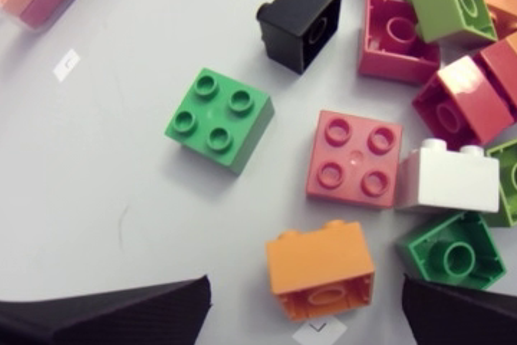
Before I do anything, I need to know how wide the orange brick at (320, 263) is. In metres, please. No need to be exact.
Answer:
0.03m
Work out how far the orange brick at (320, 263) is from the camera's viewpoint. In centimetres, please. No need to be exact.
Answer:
10cm
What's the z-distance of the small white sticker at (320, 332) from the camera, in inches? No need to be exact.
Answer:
5in
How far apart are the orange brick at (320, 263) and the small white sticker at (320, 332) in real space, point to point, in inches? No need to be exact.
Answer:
2in
